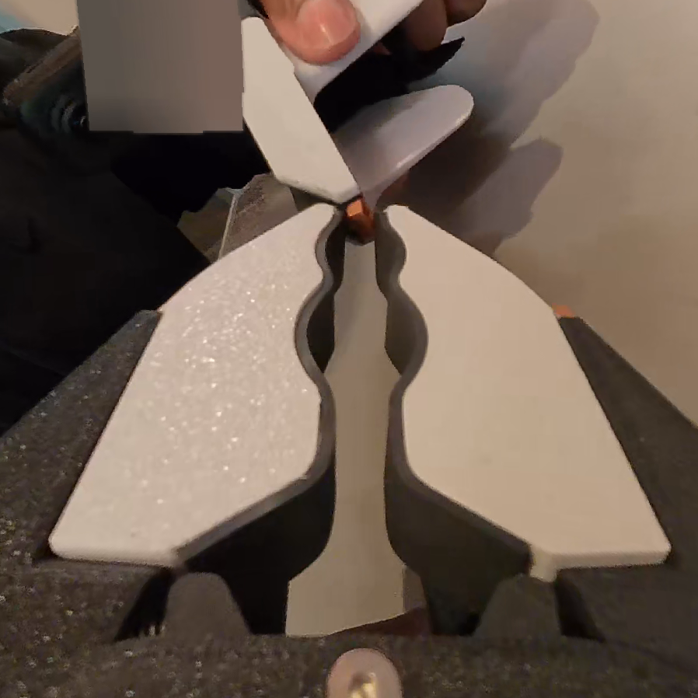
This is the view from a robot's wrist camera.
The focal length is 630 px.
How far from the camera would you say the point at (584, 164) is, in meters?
around 0.202 meters
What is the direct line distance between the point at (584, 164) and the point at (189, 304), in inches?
around 6.2 inches
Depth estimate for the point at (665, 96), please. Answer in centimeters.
around 18.9 centimeters
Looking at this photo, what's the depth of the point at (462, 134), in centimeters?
around 26.1 centimeters
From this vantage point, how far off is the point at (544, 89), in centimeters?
around 23.4 centimeters
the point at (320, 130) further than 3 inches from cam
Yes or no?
yes
